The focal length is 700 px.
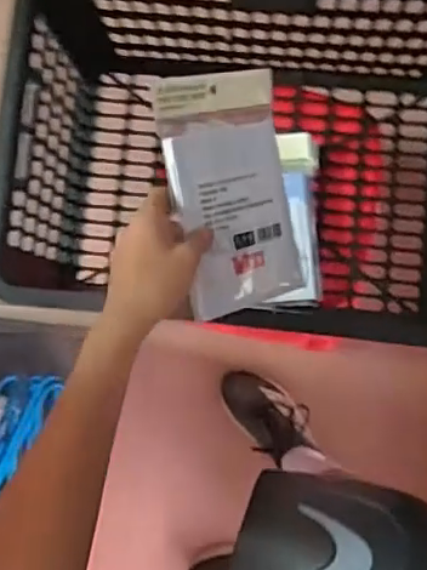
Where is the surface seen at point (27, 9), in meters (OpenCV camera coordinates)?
(-0.180, -0.267, 0.656)

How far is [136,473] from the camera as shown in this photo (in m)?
1.395

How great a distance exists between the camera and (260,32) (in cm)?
77.3

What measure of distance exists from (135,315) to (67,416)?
90 mm

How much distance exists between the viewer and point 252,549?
32.3 centimetres

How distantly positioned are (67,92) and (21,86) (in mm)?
149

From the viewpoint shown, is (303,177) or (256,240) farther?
(303,177)

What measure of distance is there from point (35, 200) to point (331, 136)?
0.383 m

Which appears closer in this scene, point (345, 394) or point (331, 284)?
point (331, 284)

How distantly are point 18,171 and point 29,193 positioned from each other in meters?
0.046

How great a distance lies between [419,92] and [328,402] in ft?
2.148

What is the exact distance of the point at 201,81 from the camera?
573 mm

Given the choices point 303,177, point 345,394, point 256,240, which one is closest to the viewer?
point 256,240

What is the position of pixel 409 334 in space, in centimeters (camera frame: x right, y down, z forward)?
(17.5, 4.3, 63.8)

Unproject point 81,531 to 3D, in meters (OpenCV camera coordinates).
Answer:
(-0.077, 0.143, 0.417)

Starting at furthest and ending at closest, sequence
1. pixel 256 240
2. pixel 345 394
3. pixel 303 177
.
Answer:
pixel 345 394 → pixel 303 177 → pixel 256 240

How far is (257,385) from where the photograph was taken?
1.267m

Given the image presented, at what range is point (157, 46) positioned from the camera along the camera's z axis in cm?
84.0

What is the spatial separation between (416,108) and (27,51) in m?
0.489

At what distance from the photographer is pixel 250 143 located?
602mm

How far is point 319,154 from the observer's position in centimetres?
89.2

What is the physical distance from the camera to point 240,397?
1274 mm
